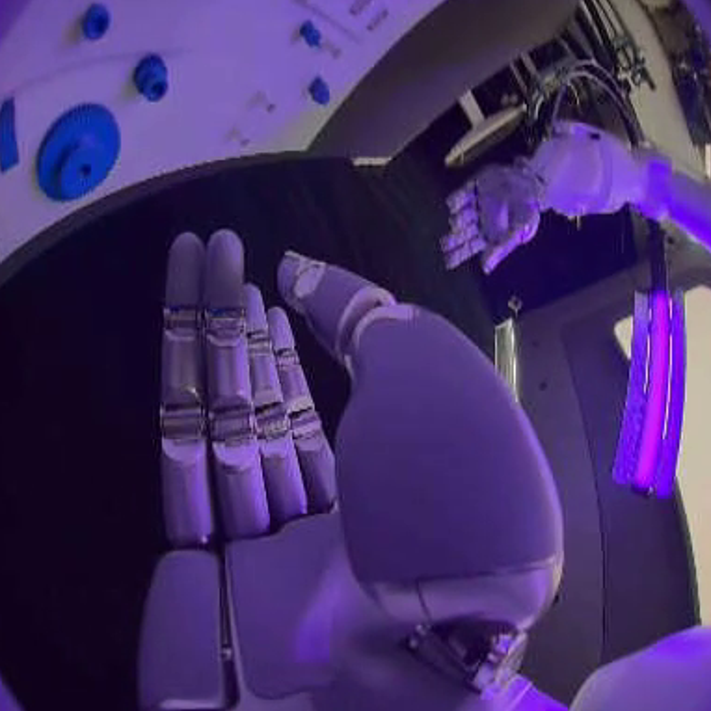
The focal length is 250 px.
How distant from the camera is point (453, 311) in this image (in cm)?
163.3

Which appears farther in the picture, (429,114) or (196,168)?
(429,114)

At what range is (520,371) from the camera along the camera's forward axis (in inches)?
75.24

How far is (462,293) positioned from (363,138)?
1.701m

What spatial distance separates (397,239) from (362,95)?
3.380 ft

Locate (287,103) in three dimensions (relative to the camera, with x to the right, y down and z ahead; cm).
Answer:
(-7.3, -22.2, 21.6)

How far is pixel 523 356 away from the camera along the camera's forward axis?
6.493 ft

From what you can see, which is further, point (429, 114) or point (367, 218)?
point (367, 218)

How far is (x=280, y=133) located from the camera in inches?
10.06

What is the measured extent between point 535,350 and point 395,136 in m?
2.100

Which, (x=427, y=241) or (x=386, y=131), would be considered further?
(x=427, y=241)

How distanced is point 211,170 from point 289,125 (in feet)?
0.345

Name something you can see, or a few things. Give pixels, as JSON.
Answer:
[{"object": "gear", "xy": [77, 149]}]

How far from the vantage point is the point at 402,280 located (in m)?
1.223

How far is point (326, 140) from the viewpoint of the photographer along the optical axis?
353 millimetres

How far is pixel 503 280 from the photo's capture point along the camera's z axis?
241.1 centimetres

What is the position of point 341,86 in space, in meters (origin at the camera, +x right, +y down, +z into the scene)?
(-0.017, -0.269, 0.245)

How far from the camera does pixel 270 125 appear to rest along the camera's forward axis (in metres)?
0.232
